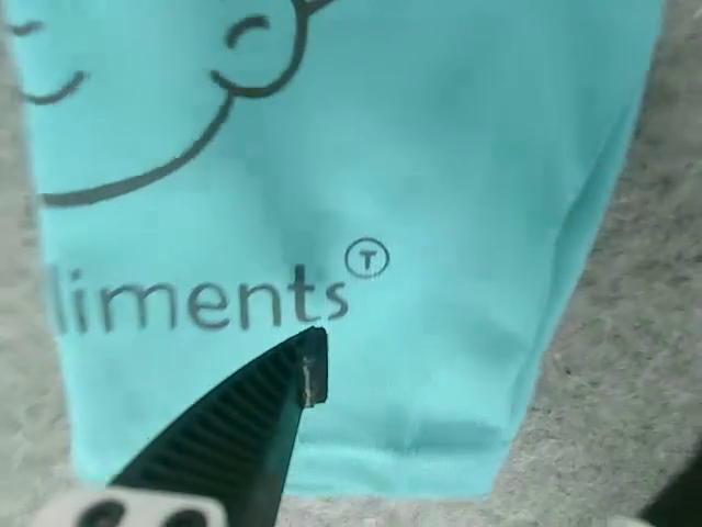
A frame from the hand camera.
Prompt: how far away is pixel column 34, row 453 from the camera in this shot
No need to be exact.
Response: I'd estimate 0.19 metres.

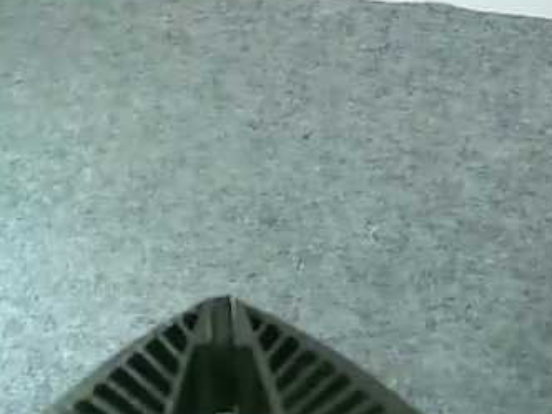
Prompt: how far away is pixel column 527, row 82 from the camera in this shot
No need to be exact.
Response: I'd estimate 0.48 metres.

